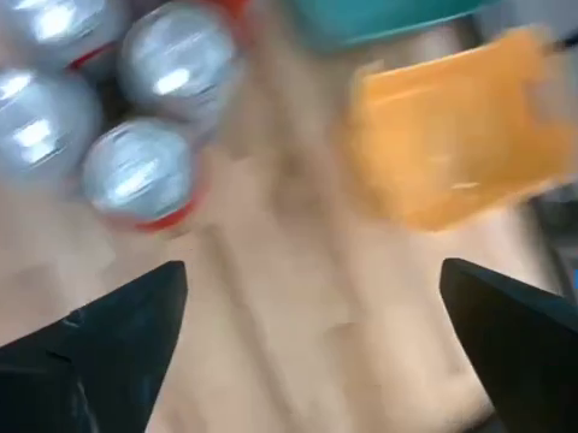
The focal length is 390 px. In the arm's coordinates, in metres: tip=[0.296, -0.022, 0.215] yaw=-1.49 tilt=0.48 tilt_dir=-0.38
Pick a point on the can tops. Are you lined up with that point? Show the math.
Can tops: at (139, 175)
Where the gripper would land: (237, 254)
Offset right in the image ≈ -0.065 m
Offset up in the image ≈ 0.045 m
Image right, in the arm's axes = (cos(yaw), sin(yaw)) = (cos(-1.49), sin(-1.49)) = (0.081, -0.997)
Image up, in the arm's axes = (-sin(yaw), cos(yaw)) = (0.997, 0.081)
Move = offset right × image right + offset up × image up = -0.065 × (0.081, -0.997) + 0.045 × (0.997, 0.081) = (0.040, 0.068) m
Goal = tip + move = (0.296, -0.022) + (0.040, 0.068) = (0.336, 0.046) m
Length of the move = √(0.040² + 0.068²) = 0.079 m
Lined up (within 0.02 m)? 0.079 ≥ 0.02, so no
